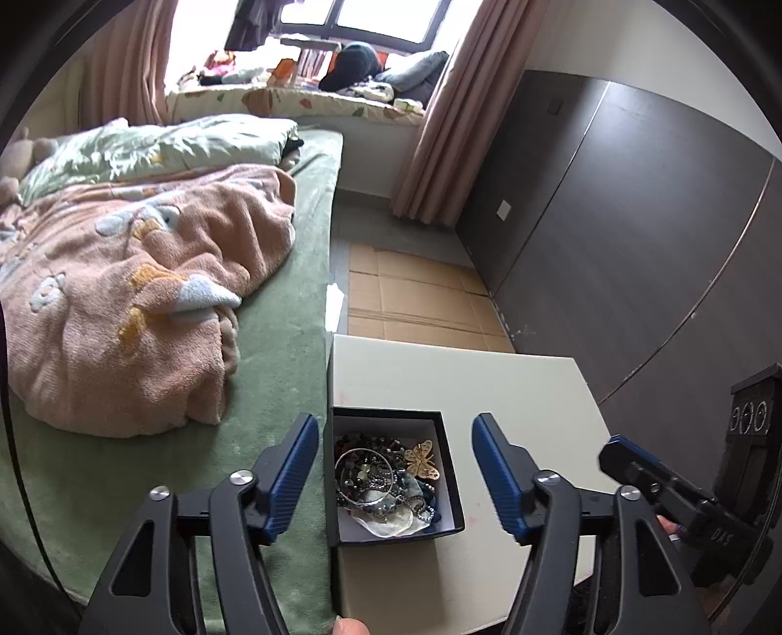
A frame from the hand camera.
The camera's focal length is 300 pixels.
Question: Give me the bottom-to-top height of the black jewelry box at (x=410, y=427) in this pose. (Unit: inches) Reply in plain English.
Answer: The black jewelry box at (x=410, y=427) stands 2.5 inches high.

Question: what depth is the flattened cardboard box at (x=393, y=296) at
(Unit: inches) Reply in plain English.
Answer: The distance between the lens and the flattened cardboard box at (x=393, y=296) is 47.4 inches.

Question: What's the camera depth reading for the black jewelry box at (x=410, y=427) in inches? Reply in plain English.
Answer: From where the picture was taken, the black jewelry box at (x=410, y=427) is about 10.8 inches away.

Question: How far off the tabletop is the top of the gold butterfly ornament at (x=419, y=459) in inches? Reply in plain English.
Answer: Measured up from the tabletop, the highest point of the gold butterfly ornament at (x=419, y=459) is at 1.3 inches.

